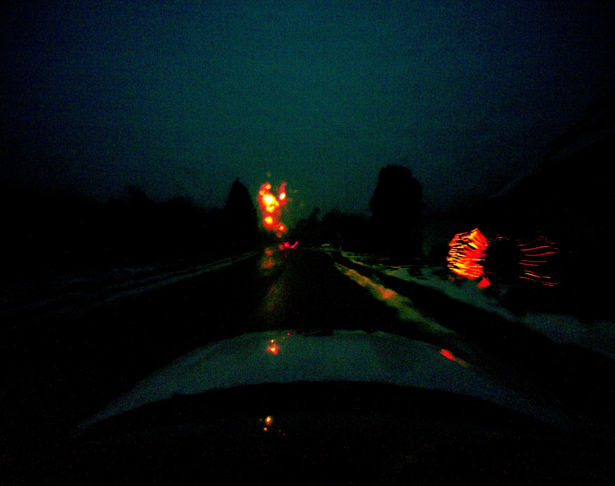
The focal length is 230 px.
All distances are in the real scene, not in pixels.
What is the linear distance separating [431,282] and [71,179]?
13408mm

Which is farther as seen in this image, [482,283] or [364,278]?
[364,278]

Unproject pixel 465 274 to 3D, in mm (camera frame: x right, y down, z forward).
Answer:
(6196, 1305, 9290)

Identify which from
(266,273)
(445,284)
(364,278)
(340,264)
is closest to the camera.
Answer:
(445,284)

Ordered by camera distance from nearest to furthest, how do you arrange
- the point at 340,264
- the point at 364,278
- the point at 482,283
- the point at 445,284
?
the point at 482,283 < the point at 445,284 < the point at 364,278 < the point at 340,264

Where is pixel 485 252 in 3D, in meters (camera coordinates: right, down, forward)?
(6.22, 0.40, 8.23)

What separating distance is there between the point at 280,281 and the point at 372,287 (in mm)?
3732

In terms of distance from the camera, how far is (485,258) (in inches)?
324

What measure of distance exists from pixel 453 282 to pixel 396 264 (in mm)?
5951

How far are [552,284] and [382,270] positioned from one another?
6060mm

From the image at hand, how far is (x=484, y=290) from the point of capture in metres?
6.06

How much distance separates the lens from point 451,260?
10674 millimetres

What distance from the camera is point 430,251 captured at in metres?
16.2

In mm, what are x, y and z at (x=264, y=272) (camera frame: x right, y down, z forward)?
(-2483, 1606, 11999)

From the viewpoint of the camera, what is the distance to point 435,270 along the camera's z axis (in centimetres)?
913

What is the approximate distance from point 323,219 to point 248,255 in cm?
3765

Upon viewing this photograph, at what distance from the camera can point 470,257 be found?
937 centimetres

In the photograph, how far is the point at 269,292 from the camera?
23.5ft

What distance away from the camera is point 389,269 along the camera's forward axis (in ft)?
38.3

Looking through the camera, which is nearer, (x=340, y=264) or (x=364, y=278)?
(x=364, y=278)

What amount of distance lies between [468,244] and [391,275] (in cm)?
329

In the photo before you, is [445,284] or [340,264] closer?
[445,284]

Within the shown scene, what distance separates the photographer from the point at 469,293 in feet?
20.2
